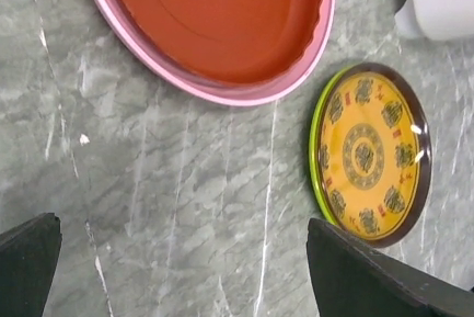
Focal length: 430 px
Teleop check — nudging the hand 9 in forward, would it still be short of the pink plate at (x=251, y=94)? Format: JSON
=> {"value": false}
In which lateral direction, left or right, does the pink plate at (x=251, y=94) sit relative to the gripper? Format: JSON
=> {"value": "right"}
